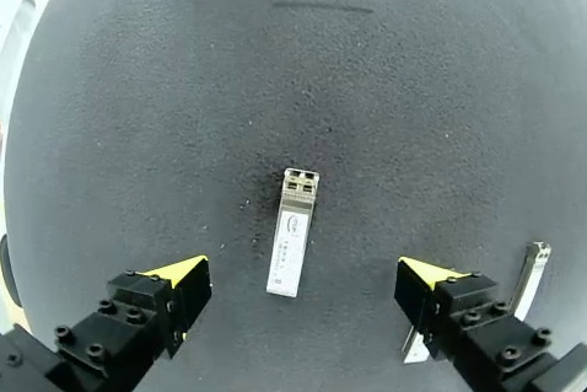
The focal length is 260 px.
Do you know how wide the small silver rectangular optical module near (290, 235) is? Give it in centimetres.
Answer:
Approximately 1.4 centimetres
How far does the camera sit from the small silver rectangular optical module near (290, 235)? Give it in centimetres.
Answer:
Approximately 10.7 centimetres
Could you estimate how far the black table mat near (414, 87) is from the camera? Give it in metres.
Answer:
Approximately 0.114 metres
